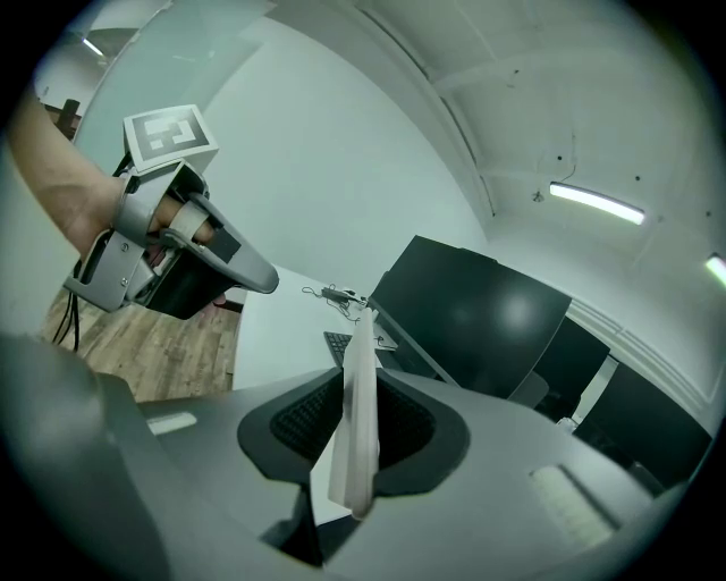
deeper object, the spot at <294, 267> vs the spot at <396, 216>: the spot at <396, 216>
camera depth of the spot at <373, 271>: 1.80 m
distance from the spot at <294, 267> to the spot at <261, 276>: 1.41 m
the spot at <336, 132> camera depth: 1.13 m
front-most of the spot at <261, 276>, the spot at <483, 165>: the spot at <261, 276>
